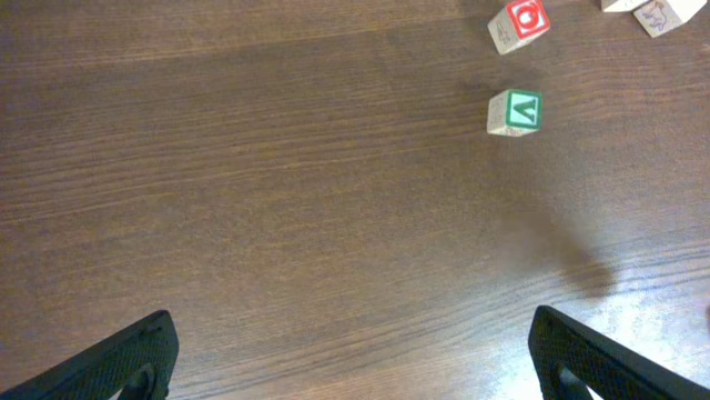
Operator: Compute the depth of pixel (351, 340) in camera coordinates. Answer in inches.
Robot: That's 11.7 inches.
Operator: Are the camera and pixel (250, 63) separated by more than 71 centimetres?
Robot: no
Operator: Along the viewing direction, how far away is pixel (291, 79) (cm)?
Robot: 29.3 centimetres.
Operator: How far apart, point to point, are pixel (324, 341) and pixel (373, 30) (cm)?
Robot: Estimated: 26.2 centimetres.
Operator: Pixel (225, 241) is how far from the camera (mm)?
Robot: Maybe 286 millimetres.
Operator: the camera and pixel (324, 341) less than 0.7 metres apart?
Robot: yes
